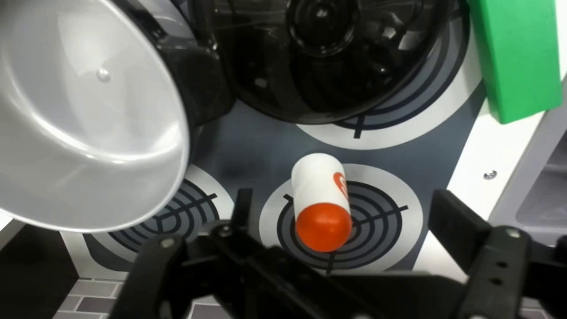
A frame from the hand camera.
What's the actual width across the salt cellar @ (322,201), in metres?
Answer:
The salt cellar @ (322,201): about 0.031 metres.
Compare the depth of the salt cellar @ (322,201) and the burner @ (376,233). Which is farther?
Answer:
That's the burner.
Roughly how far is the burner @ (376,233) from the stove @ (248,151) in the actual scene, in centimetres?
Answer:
That's roughly 11.7 centimetres.
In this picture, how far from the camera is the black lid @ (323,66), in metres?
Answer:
Close to 0.164 metres.
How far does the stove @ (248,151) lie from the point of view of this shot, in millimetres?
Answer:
It's roughly 209 millimetres from the lens.
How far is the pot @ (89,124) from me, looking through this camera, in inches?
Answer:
The camera is 7.8 inches from the pot @ (89,124).
